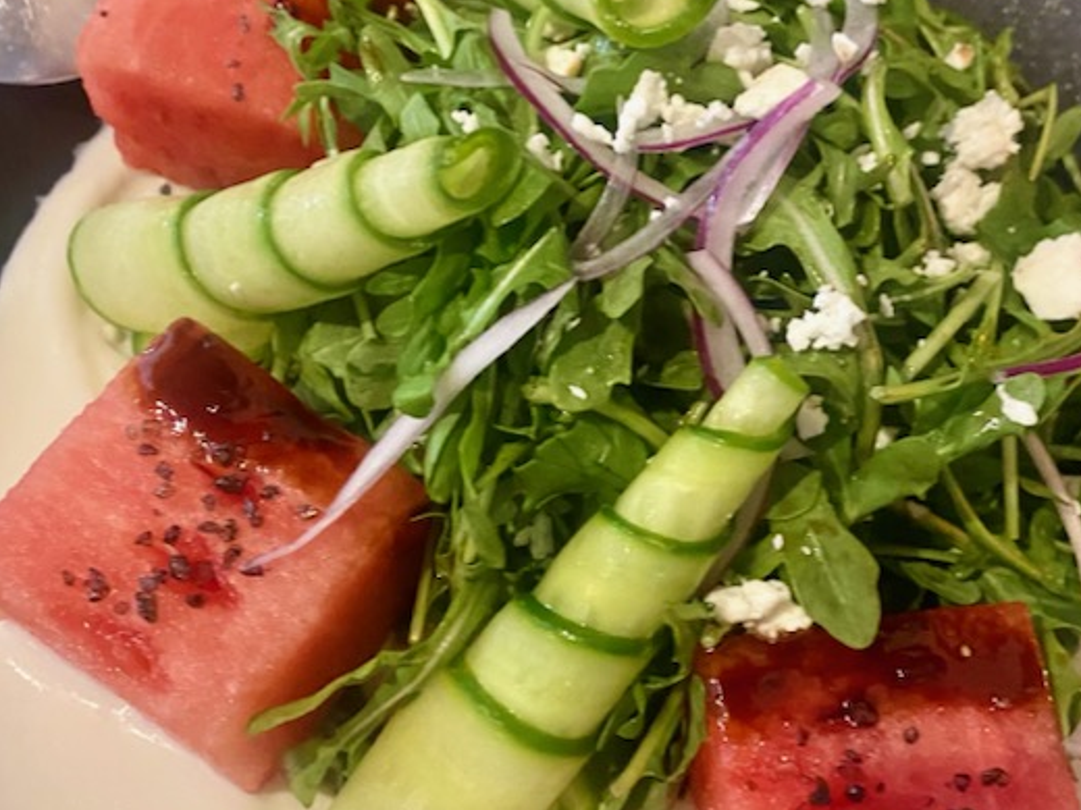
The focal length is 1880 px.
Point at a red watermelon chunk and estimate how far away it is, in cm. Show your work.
Location: (190, 547)
Edge pixels: (36, 464), (377, 642)
Span in the image = sqrt((377 - 36)^2 + (642 - 464)^2) = 385 px
Actual span ≈ 5.6 cm
Depth = focal length * actual span / span in the image = 1880 * 5.6 / 385 = 27.3 cm
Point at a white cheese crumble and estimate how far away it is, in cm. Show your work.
Location: (759, 609)
Edge pixels: (707, 597), (811, 624)
Span in the image = sqrt((811 - 707)^2 + (624 - 597)^2) = 107 px
Actual span ≈ 1.5 cm
Depth = focal length * actual span / span in the image = 1880 * 1.5 / 107 = 26.4 cm
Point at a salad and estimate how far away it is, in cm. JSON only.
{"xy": [728, 312], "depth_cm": 27.8}
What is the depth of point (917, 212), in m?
0.294
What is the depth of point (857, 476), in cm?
27.7
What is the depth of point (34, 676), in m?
0.283
